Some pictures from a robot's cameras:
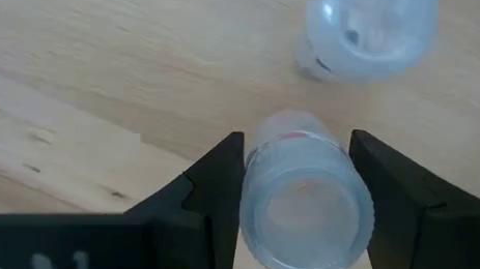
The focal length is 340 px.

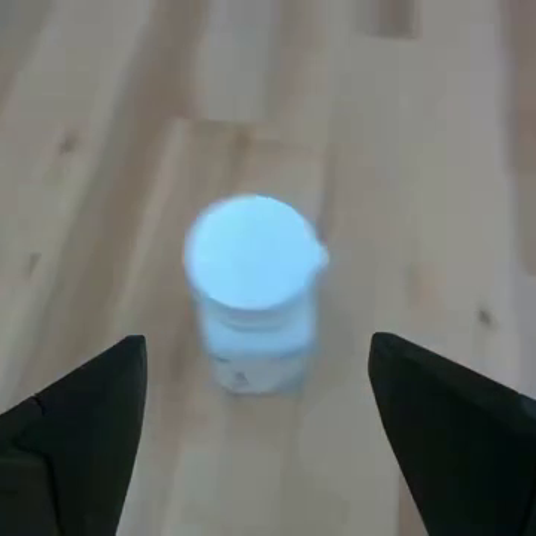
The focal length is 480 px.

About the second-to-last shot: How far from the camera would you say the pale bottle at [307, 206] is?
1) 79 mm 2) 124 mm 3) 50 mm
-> 1)
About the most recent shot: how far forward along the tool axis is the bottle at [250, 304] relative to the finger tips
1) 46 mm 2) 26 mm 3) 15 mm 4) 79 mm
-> 2)
